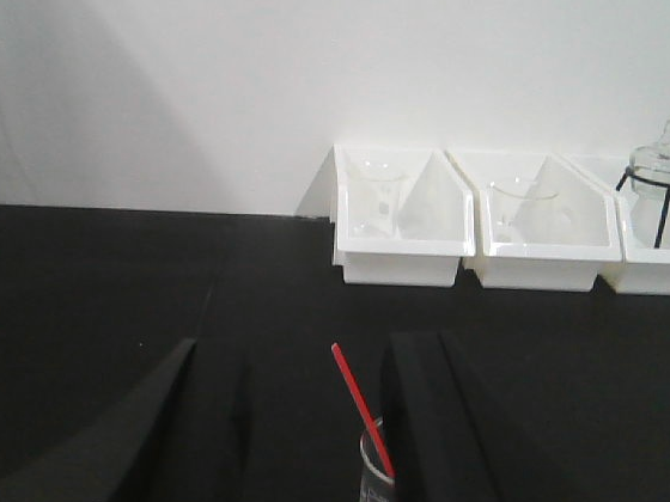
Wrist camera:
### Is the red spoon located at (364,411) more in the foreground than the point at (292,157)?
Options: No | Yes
Yes

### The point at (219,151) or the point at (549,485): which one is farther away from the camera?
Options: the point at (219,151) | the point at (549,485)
the point at (219,151)

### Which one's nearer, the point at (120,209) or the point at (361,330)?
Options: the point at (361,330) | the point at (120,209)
the point at (361,330)

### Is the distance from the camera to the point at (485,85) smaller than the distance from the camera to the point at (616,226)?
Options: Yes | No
No

